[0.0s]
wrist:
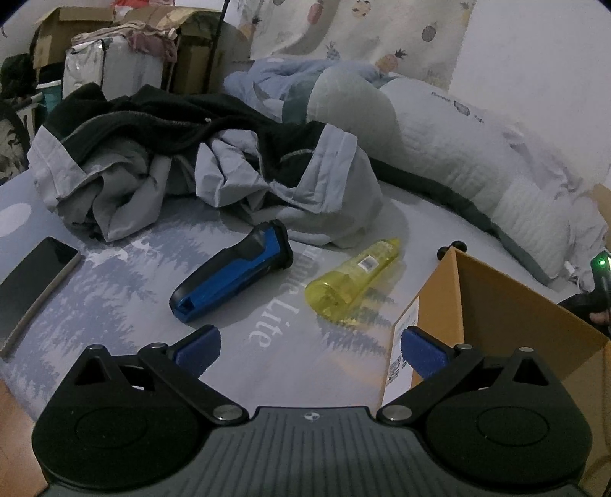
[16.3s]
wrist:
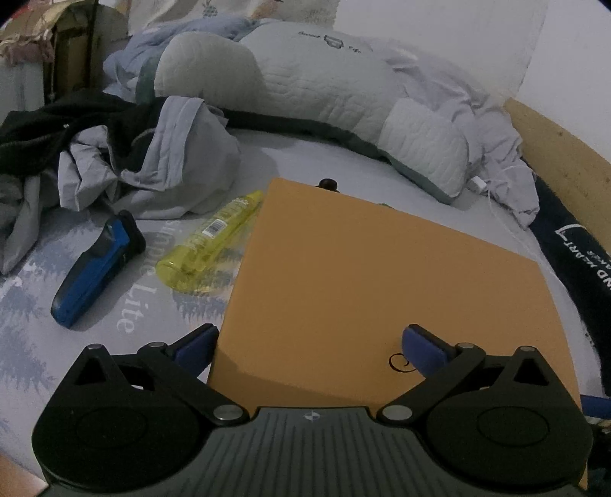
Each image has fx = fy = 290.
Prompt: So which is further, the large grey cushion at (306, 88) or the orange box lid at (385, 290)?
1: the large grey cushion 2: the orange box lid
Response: 1

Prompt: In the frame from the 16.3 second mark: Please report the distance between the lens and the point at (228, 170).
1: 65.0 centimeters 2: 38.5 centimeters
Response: 2

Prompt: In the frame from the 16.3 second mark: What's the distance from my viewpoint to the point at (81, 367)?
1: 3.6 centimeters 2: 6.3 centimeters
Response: 2

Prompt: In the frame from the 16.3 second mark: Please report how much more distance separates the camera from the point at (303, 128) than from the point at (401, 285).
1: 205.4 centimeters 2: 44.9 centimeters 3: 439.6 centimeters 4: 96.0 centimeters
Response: 2

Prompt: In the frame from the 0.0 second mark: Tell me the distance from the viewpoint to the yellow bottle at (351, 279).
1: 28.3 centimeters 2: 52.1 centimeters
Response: 1

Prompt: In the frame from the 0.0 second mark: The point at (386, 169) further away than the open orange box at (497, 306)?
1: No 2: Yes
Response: 2

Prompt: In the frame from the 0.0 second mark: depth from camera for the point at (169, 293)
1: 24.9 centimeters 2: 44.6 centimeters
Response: 1

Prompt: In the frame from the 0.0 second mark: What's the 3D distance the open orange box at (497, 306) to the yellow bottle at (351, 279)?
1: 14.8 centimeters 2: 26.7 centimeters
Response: 1

